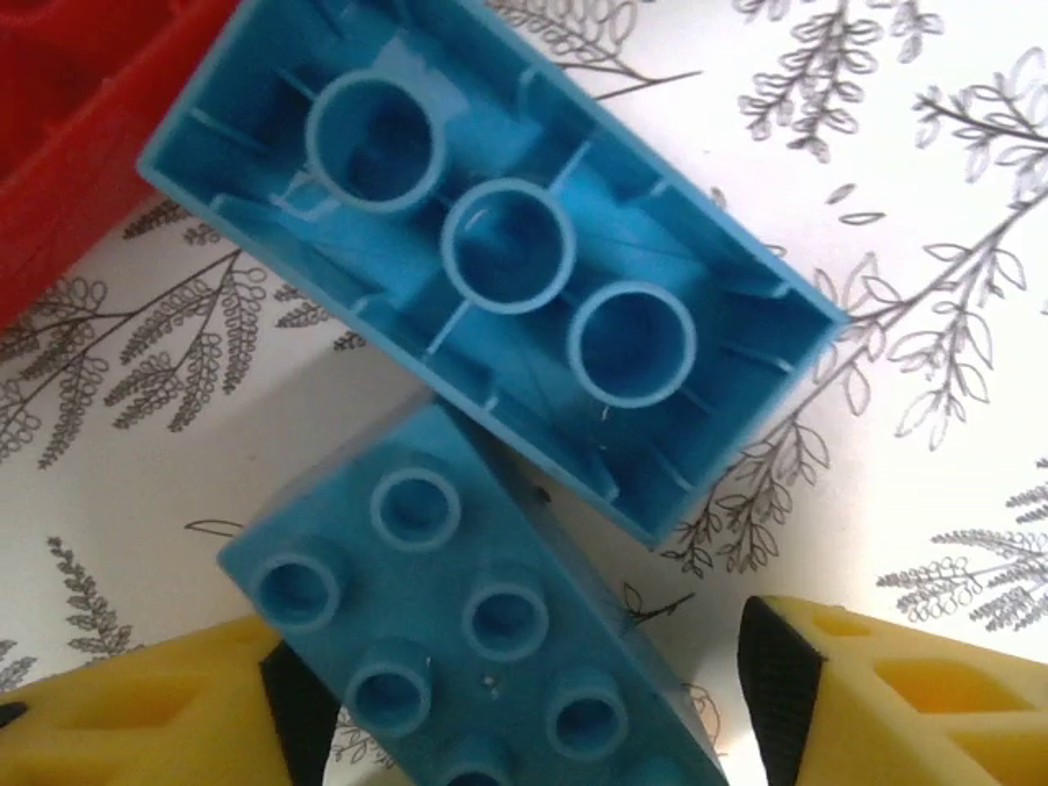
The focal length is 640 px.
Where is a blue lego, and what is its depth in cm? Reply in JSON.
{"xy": [387, 148], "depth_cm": 7.1}
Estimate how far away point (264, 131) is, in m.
0.070
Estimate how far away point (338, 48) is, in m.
0.071
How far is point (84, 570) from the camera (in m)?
0.090
